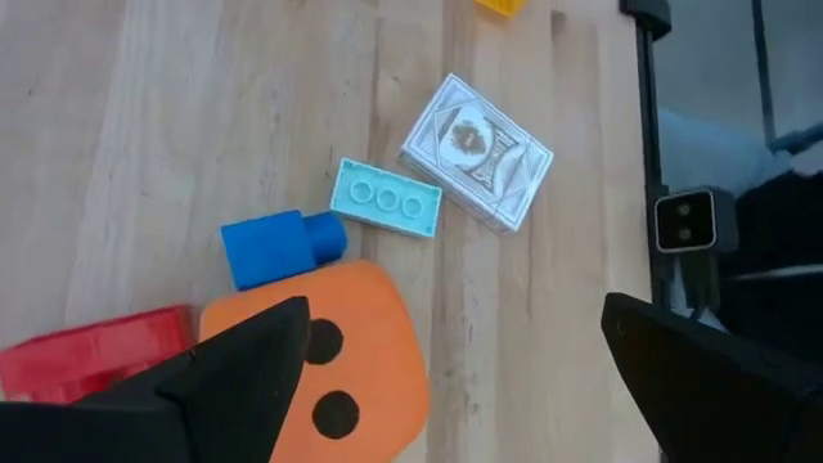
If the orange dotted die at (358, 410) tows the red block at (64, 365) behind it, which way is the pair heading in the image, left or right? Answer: right
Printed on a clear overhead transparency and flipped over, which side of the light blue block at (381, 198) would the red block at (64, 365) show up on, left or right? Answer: right
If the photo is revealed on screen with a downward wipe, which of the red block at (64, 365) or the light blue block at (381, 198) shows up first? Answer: the light blue block
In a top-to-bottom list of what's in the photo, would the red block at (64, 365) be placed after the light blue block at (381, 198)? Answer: yes
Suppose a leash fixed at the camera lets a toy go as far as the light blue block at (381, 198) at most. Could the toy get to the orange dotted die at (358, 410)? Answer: yes
